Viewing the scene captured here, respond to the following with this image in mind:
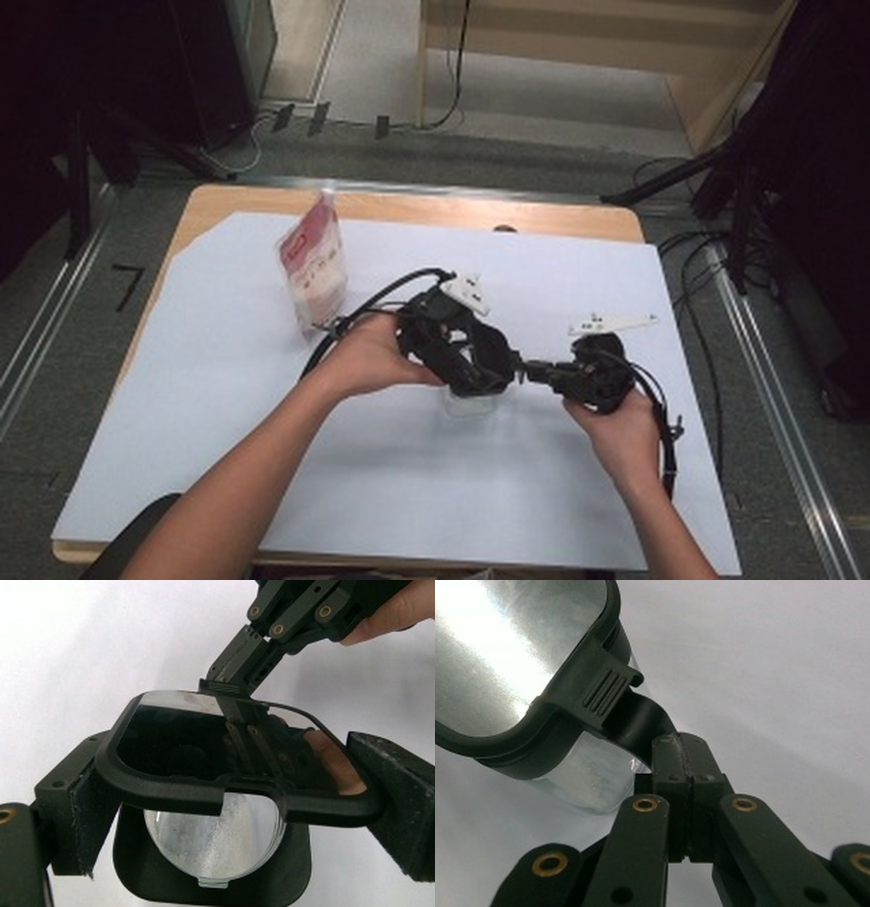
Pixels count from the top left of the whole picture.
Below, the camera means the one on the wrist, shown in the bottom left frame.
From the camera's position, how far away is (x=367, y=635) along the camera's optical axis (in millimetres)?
156

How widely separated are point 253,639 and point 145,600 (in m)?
0.161

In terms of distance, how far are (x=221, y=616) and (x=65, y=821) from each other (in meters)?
0.253

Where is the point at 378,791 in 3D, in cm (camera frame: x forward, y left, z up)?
(7.8, -4.2, -1.3)

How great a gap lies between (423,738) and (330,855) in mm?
133

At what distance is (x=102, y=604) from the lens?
263 millimetres

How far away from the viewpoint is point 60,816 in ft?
0.222

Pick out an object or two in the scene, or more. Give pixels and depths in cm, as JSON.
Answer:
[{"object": "black-rimmed lid", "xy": [188, 785], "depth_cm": 6.9}]

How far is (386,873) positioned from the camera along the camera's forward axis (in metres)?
0.198

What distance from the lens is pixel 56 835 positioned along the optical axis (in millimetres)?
69

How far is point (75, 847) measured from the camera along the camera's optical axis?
0.070 m

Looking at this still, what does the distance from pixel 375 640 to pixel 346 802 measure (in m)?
0.273

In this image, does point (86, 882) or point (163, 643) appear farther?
point (163, 643)

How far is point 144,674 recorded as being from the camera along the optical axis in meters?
0.237

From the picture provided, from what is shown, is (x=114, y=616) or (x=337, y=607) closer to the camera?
(x=337, y=607)

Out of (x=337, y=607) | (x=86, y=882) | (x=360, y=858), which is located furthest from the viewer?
(x=360, y=858)

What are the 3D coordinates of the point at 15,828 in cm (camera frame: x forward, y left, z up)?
(6.0, 4.3, -1.8)

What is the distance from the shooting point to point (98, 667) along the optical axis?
0.234 meters
